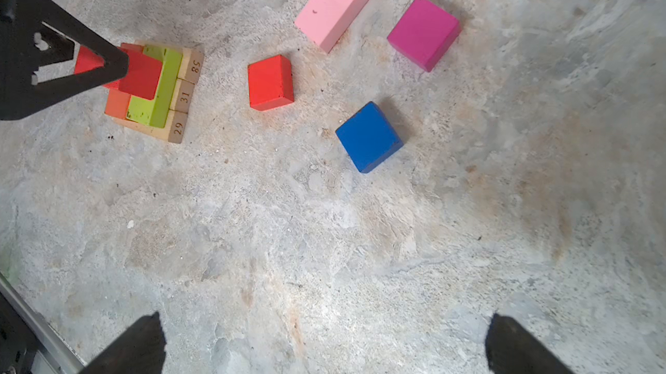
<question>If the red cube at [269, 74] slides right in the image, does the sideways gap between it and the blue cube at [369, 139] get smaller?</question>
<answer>Yes.</answer>
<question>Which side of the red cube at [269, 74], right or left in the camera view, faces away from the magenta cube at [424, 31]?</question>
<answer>Left.</answer>
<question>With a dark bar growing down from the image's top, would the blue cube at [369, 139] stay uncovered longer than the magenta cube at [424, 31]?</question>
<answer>Yes.</answer>
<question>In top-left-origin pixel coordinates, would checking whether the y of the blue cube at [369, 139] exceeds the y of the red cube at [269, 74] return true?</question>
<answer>Yes.</answer>
